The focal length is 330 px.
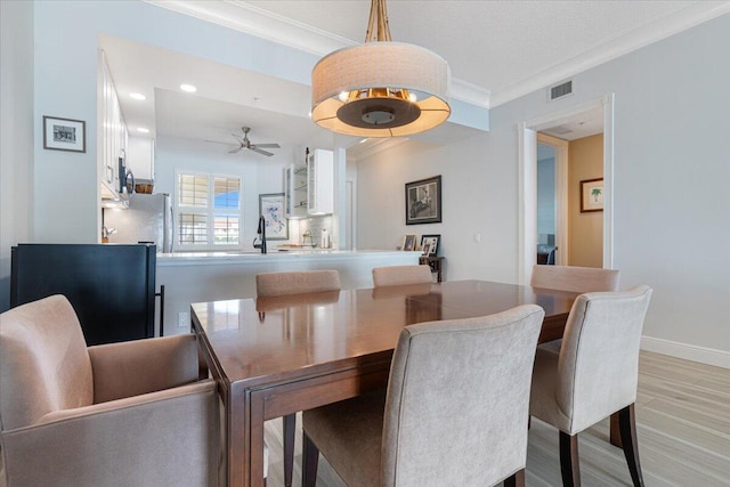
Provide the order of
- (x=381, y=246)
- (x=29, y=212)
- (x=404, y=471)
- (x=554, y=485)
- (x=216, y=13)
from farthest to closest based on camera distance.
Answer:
(x=381, y=246), (x=216, y=13), (x=29, y=212), (x=554, y=485), (x=404, y=471)

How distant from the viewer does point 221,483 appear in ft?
2.63

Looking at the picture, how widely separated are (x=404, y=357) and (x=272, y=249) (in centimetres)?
570

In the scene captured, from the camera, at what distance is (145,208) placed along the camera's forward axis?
13.4 feet

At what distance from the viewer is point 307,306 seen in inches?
59.2

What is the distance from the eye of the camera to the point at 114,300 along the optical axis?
1862 millimetres

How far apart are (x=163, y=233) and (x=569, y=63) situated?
16.4 ft

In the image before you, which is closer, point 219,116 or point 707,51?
point 707,51

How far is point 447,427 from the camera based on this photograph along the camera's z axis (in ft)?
2.64

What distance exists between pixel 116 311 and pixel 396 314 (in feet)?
5.25

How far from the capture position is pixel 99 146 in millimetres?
2328

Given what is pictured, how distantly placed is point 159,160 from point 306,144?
7.84 feet

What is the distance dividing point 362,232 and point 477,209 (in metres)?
2.92

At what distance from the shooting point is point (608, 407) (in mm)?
1270

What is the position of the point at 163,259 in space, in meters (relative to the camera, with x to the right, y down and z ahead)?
(-1.48, 0.12, 2.47)

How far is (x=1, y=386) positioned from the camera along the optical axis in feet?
2.16

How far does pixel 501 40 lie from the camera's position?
9.91 ft

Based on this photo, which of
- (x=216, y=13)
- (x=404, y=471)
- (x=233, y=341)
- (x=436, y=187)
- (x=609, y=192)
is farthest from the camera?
(x=436, y=187)

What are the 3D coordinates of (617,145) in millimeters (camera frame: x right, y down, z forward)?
(2371, -920, 3139)

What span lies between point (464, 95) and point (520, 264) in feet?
7.00

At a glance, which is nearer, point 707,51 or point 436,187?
point 707,51

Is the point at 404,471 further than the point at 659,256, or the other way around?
the point at 659,256

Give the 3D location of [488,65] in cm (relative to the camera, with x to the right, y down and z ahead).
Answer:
(129, -185, 348)
